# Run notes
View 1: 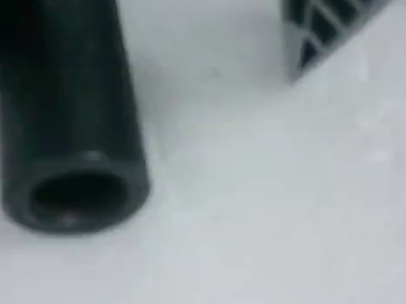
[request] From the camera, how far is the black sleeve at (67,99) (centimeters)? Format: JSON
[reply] {"result_cm": 6.9}
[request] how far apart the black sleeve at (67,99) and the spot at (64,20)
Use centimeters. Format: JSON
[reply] {"result_cm": 1.7}
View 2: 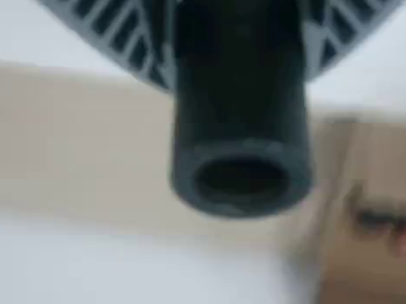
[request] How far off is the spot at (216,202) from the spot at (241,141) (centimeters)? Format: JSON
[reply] {"result_cm": 1.9}
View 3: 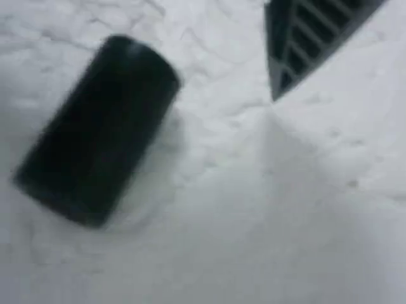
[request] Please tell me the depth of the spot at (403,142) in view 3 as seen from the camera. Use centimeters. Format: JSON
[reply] {"result_cm": 10.4}
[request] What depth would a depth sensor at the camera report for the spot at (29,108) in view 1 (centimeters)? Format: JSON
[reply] {"result_cm": 6.9}
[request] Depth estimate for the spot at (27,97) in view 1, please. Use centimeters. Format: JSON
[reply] {"result_cm": 7.0}
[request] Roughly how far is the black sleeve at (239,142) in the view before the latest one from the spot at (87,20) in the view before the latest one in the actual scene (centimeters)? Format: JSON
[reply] {"result_cm": 3.4}
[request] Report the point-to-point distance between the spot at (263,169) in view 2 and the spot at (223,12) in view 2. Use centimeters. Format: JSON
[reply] {"result_cm": 3.3}
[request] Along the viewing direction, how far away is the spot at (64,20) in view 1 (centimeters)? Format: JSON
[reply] {"result_cm": 7.4}
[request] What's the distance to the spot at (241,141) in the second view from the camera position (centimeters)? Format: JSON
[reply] {"result_cm": 6.7}
